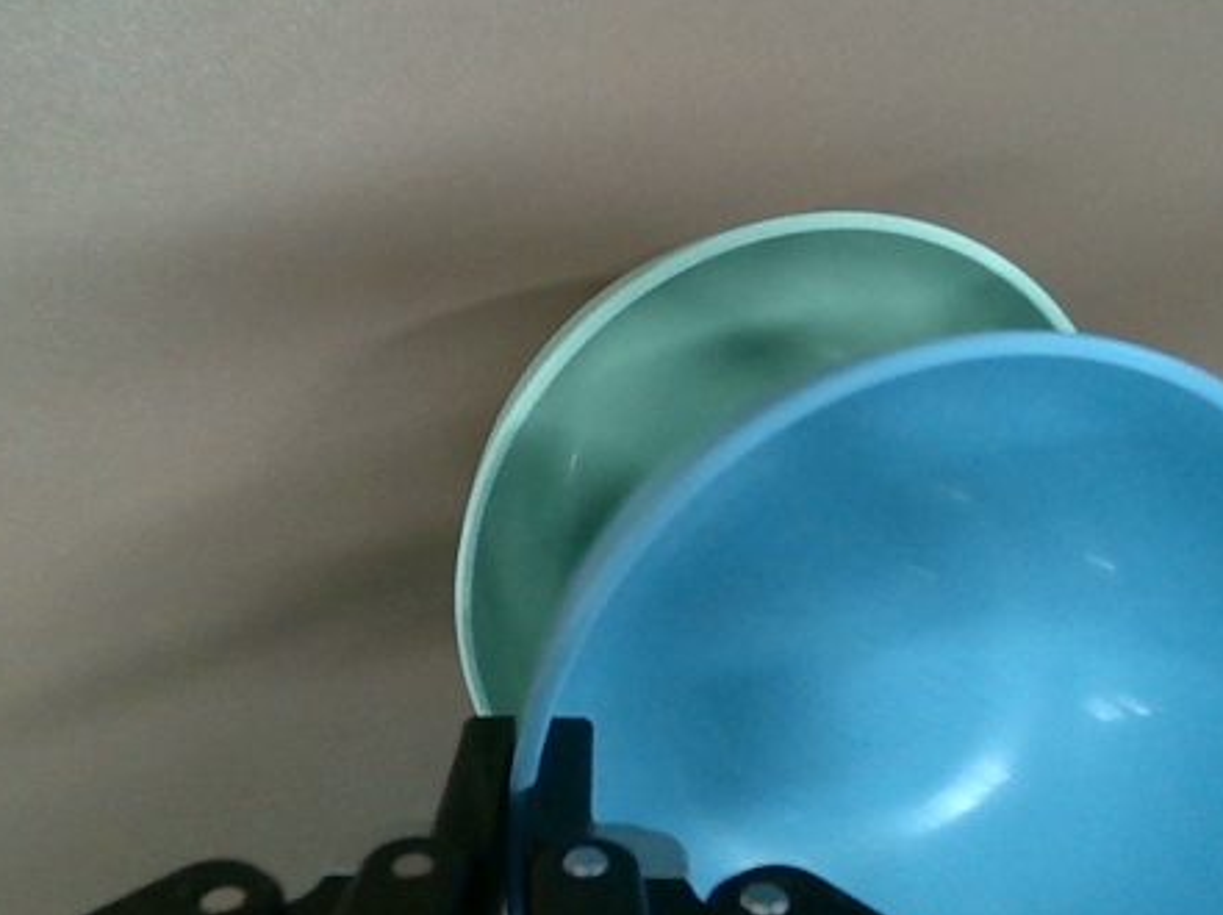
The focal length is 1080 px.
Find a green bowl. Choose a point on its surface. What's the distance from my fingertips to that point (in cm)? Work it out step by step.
Where the fingertips would meet: pixel (526, 784), depth ≈ 16.4 cm
Green bowl: pixel (655, 395), depth ≈ 22.1 cm
Ahead = object depth - fingertip depth = 22.1 - 16.4 = 5.7 cm
Right of the fingertips ≈ 2.3 cm
Down from the fingertips ≈ -5.9 cm
Straight-line distance = √(ahead² + right² + down²) = √(5.7² + 2.3² + (-5.9)²) = 8.5 cm
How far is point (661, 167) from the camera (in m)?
0.230
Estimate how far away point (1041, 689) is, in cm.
17.6
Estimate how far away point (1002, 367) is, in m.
0.148
